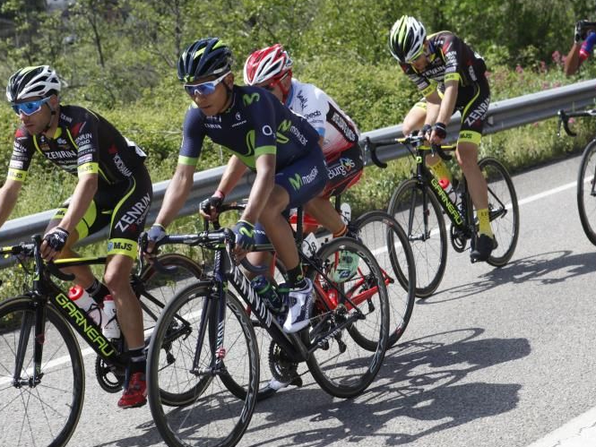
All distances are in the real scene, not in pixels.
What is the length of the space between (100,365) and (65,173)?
6.76 metres

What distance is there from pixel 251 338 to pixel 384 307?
4.07 ft

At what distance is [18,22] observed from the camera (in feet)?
112

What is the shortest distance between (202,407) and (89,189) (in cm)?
135

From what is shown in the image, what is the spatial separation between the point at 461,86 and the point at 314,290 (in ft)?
10.3

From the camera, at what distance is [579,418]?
15.8 ft

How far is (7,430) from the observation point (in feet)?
17.3

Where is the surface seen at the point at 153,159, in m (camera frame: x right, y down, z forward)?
(-1.94, -0.86, 13.17)

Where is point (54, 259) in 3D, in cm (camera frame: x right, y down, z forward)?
(-132, 19, 530)

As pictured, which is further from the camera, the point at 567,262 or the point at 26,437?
the point at 567,262

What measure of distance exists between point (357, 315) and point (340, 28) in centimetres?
1883

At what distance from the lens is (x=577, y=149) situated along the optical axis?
530 inches

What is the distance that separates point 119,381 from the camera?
18.6 feet

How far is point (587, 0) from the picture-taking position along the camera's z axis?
82.6 feet

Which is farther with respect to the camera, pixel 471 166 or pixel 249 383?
pixel 471 166

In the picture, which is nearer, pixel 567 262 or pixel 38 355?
pixel 38 355

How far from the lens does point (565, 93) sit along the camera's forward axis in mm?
13720

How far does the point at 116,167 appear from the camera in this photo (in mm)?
5852

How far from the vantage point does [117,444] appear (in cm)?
529

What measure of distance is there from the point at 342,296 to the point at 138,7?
2574 centimetres

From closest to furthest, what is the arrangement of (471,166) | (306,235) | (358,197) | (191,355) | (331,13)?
(191,355) < (306,235) < (471,166) < (358,197) < (331,13)

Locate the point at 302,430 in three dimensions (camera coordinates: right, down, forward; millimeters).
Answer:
(23, 1108, 5285)

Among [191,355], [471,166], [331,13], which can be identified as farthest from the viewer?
[331,13]
